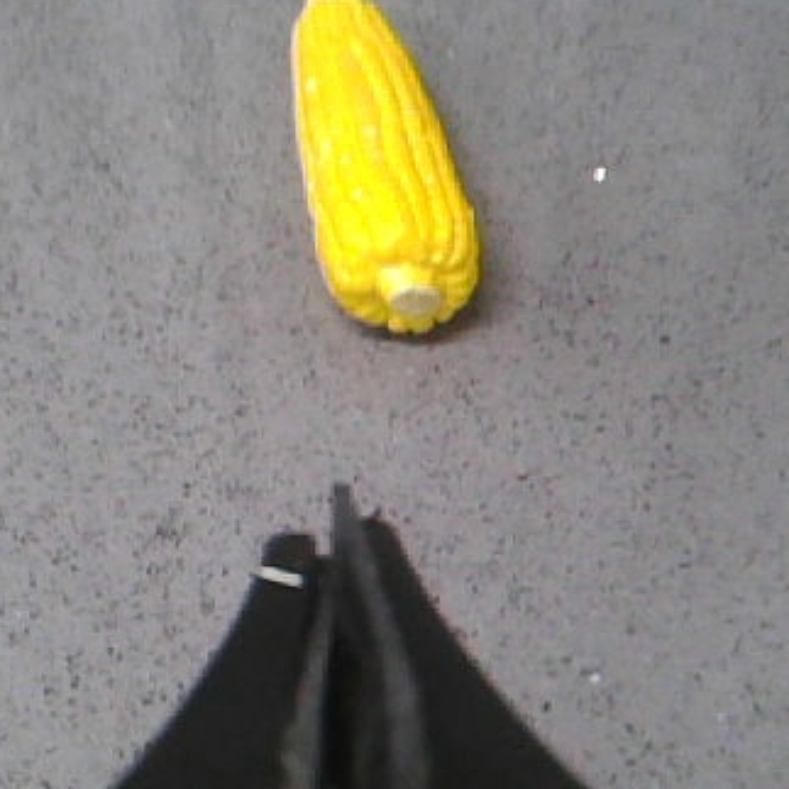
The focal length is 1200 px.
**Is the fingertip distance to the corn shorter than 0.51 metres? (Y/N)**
Y

